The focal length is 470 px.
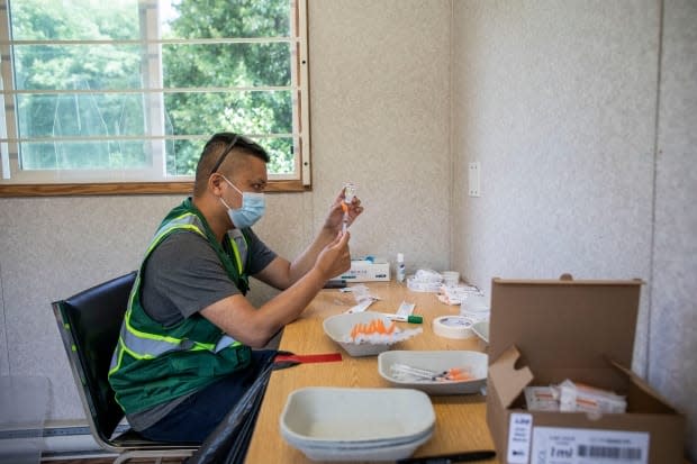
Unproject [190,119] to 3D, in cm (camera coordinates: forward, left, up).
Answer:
(211, 71, 51)

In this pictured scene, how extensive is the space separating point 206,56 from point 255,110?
12.8 inches

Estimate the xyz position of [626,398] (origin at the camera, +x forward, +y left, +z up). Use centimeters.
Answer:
(67, -40, -24)

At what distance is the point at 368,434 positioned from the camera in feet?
2.54

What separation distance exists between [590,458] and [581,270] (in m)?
0.54

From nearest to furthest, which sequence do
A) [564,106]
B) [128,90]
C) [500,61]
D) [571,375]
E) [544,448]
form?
[544,448] < [571,375] < [564,106] < [500,61] < [128,90]

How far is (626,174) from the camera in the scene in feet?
2.90

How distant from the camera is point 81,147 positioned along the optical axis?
2105mm

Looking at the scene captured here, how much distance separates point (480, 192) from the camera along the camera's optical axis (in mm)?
1772

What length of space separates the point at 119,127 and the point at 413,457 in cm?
196

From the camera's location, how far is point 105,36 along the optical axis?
6.82 ft

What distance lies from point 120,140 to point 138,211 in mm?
328

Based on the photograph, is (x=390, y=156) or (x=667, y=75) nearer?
(x=667, y=75)

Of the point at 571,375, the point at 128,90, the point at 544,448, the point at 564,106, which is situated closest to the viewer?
the point at 544,448

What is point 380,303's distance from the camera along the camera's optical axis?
167cm

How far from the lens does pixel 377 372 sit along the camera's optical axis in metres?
1.05

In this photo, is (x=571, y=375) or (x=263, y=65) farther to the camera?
(x=263, y=65)

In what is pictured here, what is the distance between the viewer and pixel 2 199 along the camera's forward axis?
2.06 m

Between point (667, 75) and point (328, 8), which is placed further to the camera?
point (328, 8)

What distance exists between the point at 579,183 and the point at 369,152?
120cm

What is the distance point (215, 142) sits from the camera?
1547mm

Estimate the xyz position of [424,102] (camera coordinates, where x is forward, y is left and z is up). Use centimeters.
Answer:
(213, -35, 59)

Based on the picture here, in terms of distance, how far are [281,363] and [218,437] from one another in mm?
208
